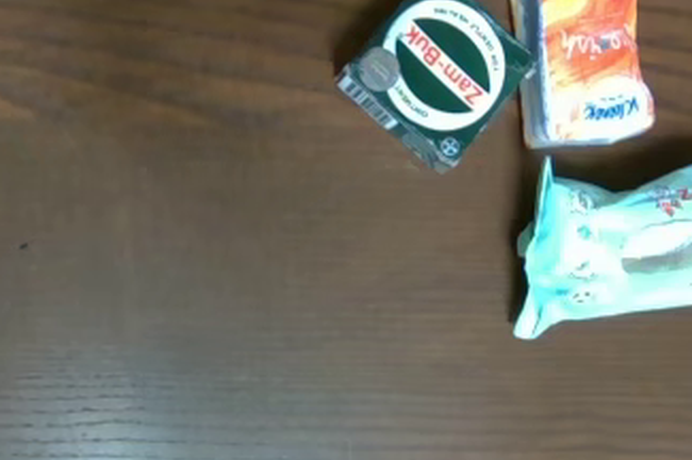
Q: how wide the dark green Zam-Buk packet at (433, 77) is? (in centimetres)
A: Probably around 6.2 cm.
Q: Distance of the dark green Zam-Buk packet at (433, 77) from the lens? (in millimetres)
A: About 297 mm.
